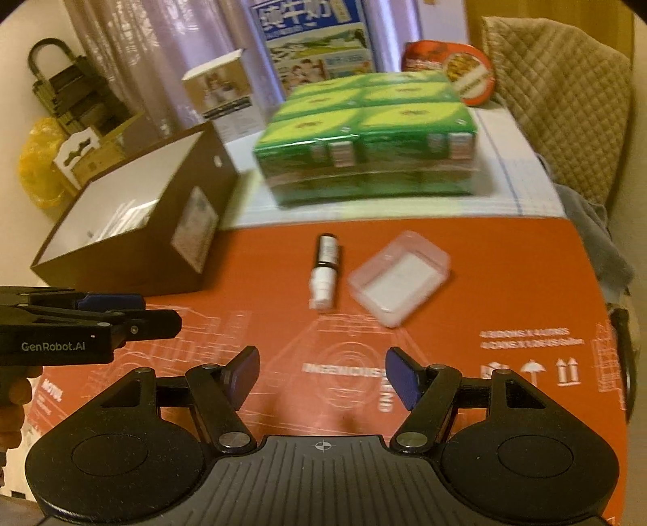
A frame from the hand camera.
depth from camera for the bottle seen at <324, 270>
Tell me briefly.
It's roughly 30.4 centimetres from the lens.
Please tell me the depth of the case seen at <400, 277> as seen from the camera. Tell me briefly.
Somewhere near 29.6 centimetres.
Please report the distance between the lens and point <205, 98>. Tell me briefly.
That's 51.8 centimetres.
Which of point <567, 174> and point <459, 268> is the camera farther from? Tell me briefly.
Point <567, 174> is more distant.
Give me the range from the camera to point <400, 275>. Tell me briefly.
I'd say 29.8 centimetres.
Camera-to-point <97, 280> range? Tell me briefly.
35.0 centimetres from the camera.
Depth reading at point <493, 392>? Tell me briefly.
Roughly 7.1 centimetres from the viewpoint.
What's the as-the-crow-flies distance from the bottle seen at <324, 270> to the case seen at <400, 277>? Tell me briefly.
roughly 7.7 centimetres
